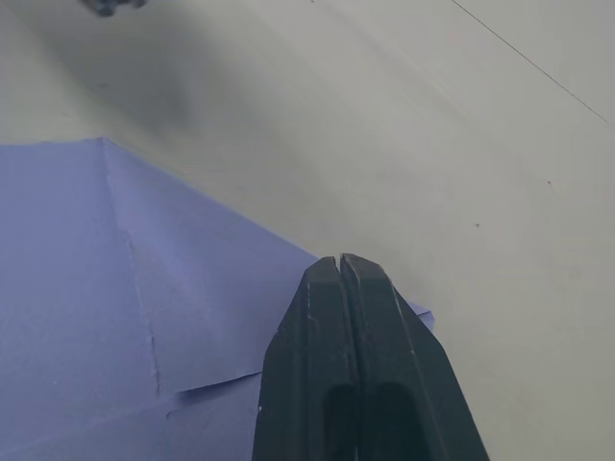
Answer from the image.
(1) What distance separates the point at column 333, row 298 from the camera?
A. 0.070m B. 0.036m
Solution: A
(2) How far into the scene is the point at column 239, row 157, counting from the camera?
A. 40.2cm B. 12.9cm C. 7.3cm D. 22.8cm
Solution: B
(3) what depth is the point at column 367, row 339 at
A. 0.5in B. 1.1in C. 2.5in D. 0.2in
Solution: C
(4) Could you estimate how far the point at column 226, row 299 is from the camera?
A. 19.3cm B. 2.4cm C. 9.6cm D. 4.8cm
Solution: C
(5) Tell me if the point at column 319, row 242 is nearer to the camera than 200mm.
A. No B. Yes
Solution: B
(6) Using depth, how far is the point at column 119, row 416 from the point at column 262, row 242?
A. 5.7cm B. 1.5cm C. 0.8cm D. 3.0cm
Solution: A
